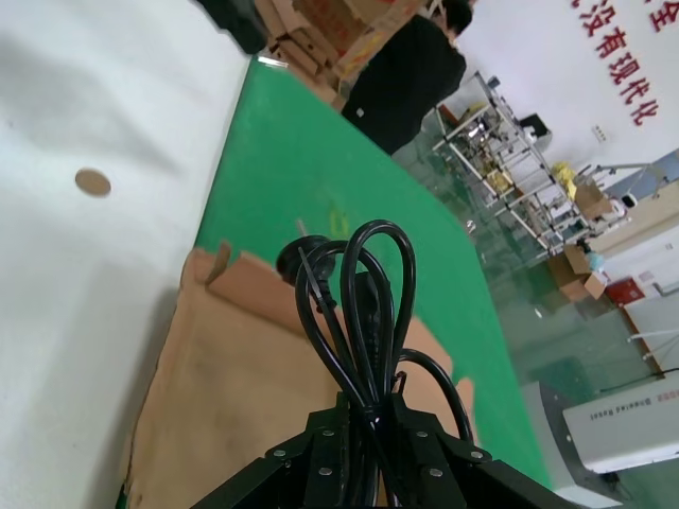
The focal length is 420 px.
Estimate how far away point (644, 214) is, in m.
5.58
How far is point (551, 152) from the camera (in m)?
5.13
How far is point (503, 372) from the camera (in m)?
0.67
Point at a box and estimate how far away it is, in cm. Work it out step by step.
Location: (578, 283)
Opposite edges: (558, 255), (591, 296)
Size in the image = √((591 - 558)² + (296 - 255)²) = 53 px
Physical size ≈ 61.2 cm
Depth = focal length × physical size / size in the image = 420 × 61.2 / 53 = 485.0 cm
